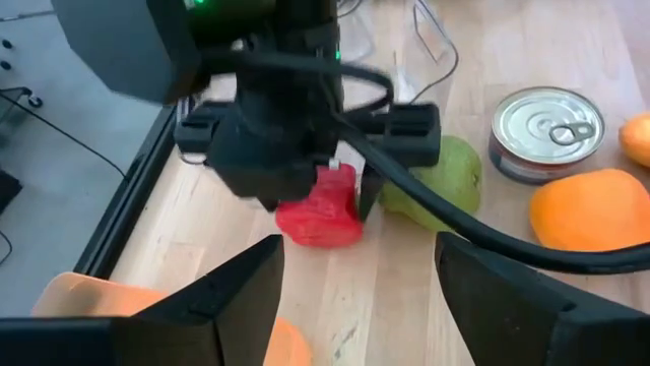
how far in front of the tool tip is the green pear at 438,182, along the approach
15.2 cm

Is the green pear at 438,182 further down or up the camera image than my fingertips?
Up

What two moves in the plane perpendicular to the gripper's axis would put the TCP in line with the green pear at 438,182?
Right 7.8 cm, then down 3.1 cm

